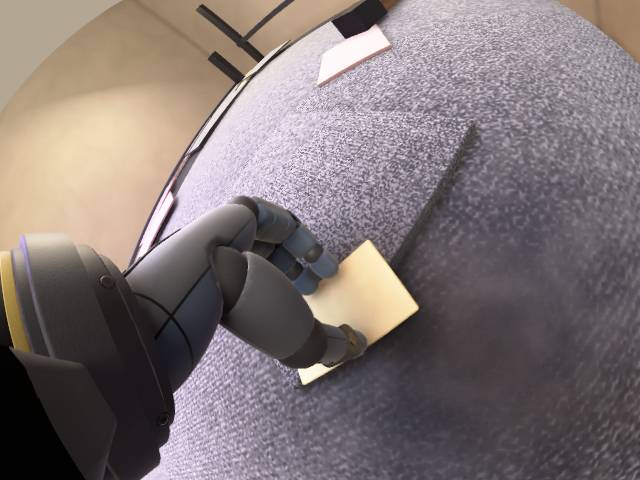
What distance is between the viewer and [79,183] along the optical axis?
1.181 meters

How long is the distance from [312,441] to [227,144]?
66.7cm

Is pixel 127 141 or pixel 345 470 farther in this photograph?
pixel 127 141

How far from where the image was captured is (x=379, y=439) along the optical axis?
10.6 cm

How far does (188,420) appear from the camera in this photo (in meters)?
0.217

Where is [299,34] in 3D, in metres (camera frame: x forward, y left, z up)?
(1.650, 0.185, 1.852)

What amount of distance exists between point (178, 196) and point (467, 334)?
2.964 ft

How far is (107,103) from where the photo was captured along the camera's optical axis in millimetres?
1268

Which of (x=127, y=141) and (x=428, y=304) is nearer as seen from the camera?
(x=428, y=304)

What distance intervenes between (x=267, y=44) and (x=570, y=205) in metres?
2.613

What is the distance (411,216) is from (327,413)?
142 millimetres

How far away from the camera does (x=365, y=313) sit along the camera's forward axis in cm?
13.8

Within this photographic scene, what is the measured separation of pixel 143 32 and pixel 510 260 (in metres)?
3.071

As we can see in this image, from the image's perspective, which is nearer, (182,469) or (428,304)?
(428,304)

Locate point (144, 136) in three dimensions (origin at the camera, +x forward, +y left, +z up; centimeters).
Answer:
(158.4, 150.4, 88.7)

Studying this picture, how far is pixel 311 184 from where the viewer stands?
0.236 meters

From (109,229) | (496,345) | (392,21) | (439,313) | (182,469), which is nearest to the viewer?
(496,345)

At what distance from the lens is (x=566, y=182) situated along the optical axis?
0.305 ft

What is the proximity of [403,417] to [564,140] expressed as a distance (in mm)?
209

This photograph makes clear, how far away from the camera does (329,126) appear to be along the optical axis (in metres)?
0.268

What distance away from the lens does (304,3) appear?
134.0cm

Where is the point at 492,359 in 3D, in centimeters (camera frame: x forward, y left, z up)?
(9.2, -8.8, -6.1)

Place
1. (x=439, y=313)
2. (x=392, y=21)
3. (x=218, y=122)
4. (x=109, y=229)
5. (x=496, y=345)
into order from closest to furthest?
(x=496, y=345) → (x=439, y=313) → (x=392, y=21) → (x=218, y=122) → (x=109, y=229)
